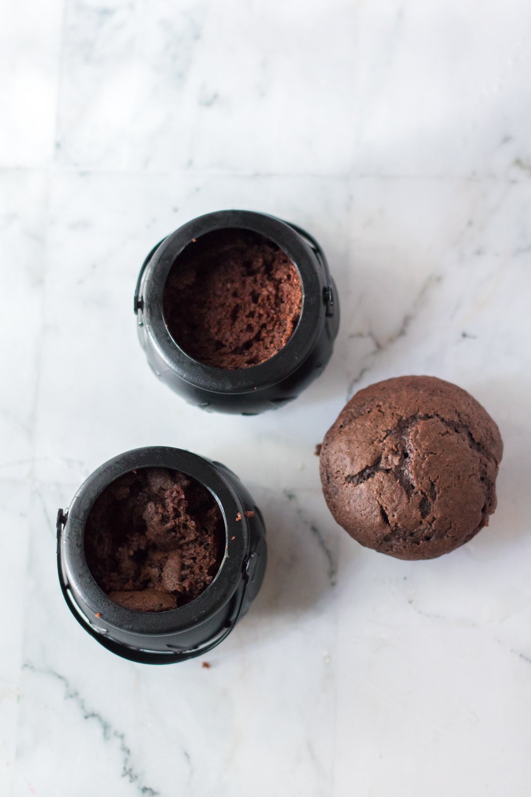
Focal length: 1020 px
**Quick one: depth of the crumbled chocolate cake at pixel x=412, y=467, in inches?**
14.6

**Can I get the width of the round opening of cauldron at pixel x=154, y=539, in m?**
0.052

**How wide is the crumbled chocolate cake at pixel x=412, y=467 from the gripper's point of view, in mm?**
67

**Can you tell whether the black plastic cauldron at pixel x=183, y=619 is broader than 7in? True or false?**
false

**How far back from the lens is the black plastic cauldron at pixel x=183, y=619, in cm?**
35.9

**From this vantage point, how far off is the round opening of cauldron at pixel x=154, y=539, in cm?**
37.9

